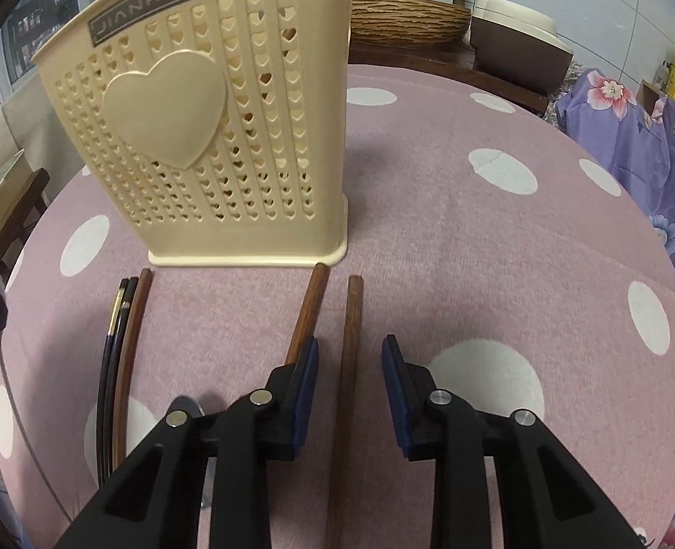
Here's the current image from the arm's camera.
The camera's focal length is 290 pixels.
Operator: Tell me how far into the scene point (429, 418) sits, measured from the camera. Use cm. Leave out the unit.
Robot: 7.3
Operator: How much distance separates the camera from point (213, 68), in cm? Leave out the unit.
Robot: 6.6
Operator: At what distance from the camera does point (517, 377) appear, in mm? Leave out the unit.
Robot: 116
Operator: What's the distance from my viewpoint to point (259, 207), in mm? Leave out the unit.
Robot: 123
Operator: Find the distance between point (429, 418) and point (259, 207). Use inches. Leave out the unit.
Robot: 4.2
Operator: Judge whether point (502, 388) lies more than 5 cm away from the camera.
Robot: yes
